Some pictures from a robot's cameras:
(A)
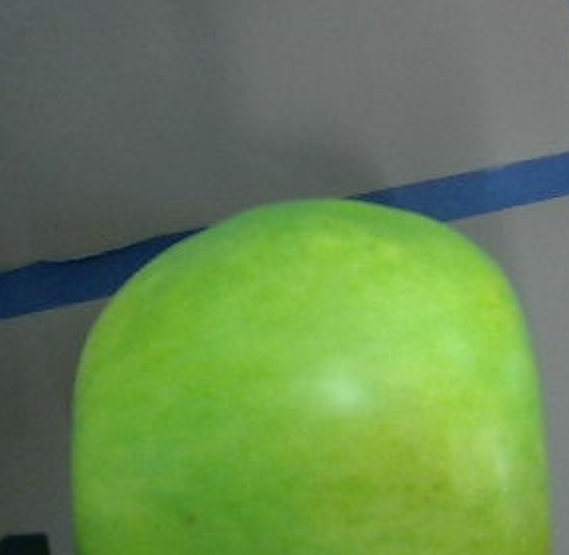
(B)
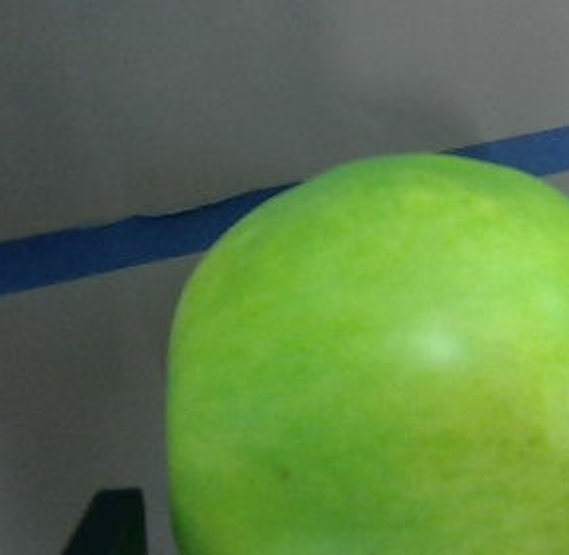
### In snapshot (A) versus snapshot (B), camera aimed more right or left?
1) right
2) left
1) right

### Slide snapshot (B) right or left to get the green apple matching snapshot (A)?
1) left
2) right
1) left

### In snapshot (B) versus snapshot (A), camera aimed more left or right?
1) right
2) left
2) left

